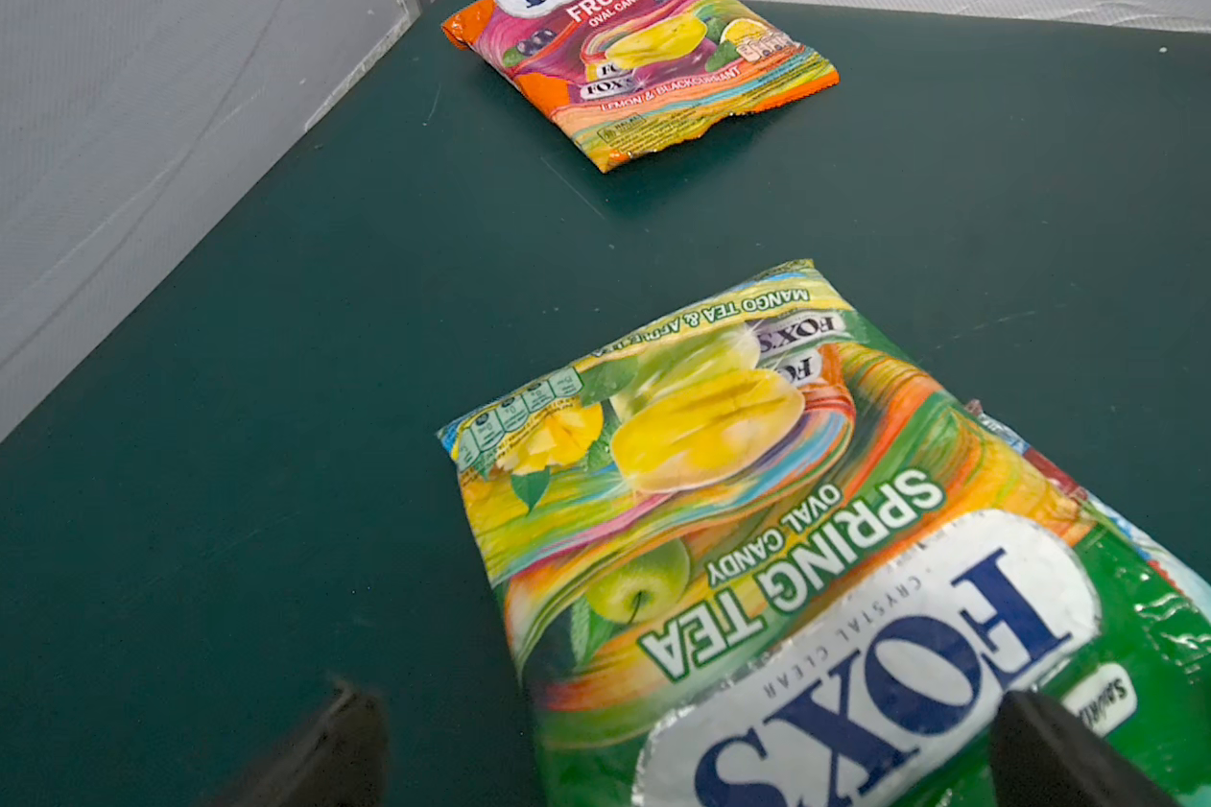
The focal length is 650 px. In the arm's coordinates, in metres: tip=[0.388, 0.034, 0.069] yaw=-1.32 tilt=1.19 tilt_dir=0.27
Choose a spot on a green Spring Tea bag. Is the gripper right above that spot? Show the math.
Green Spring Tea bag: at (734, 522)
Spot straight below the gripper: (692, 761)
Offset right in the image ~ 0.009 m
Offset up in the image ~ 0.045 m
Image right, in the arm's axes = (cos(yaw), sin(yaw)) = (cos(-1.32), sin(-1.32)) = (0.248, -0.969)
Image up, in the arm's axes = (-sin(yaw), cos(yaw)) = (0.969, 0.248)
Move = offset right * image right + offset up * image up = 0.009 * (0.248, -0.969) + 0.045 * (0.969, 0.248) = (0.046, 0.002) m
Target = tip + move = (0.388, 0.034) + (0.046, 0.002) = (0.434, 0.036) m
Length of the move = sqrt(0.046**2 + 0.002**2) = 0.046 m
Lined up (within 0.02 m)? 0.046 >= 0.02, so no
